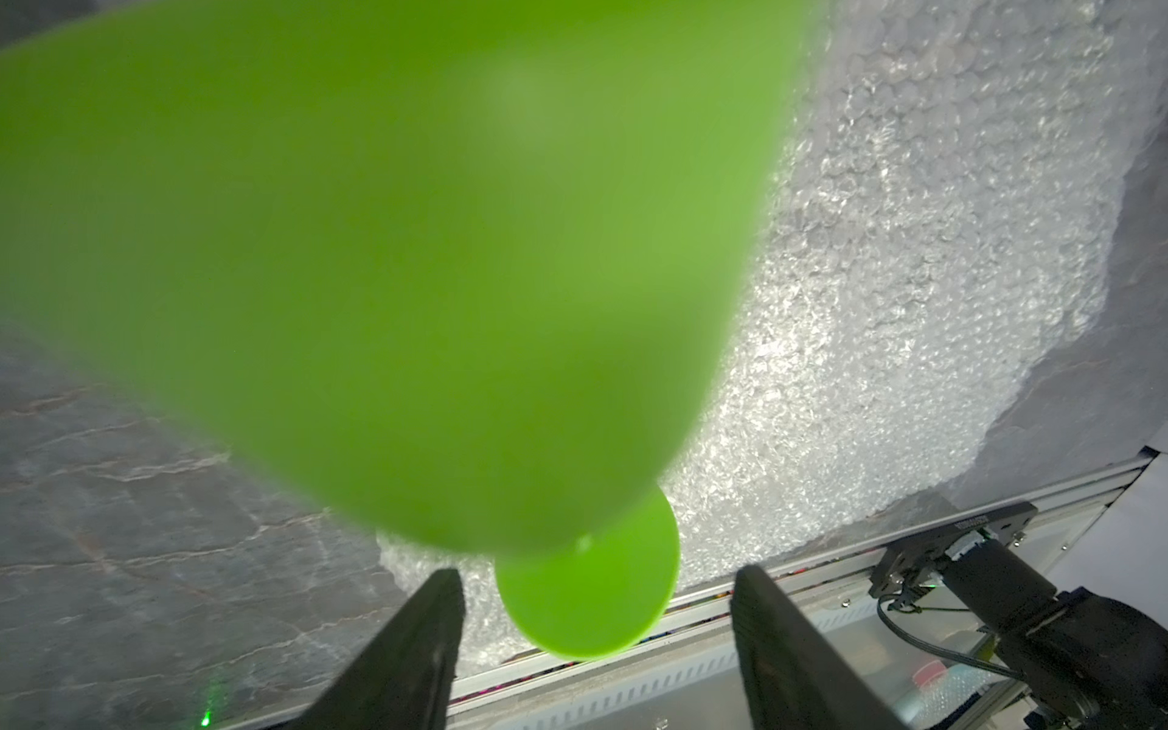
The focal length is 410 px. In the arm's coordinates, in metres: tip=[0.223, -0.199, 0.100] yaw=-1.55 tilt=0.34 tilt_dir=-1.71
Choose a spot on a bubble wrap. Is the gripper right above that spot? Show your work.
Bubble wrap: pixel (979, 115)
Spot straight below the gripper: (518, 388)
Gap right in the image ≈ 0.201 m
Gap up in the image ≈ 0.088 m
Image right, in the arm's axes = (cos(yaw), sin(yaw)) = (cos(-1.55), sin(-1.55)) = (0.021, -1.000)
Image up, in the arm's axes = (-sin(yaw), cos(yaw)) = (1.000, 0.021)
Move = gap right · image right + gap up · image up = 0.201 · (0.021, -1.000) + 0.088 · (1.000, 0.021) = (0.092, -0.199) m
New position = tip + move = (0.223, -0.199) + (0.092, -0.199) = (0.315, -0.398) m
Length of the move = √(0.092² + (-0.199)²) = 0.219 m
Lined up (within 0.02 m)? 0.219 ≥ 0.02, so no
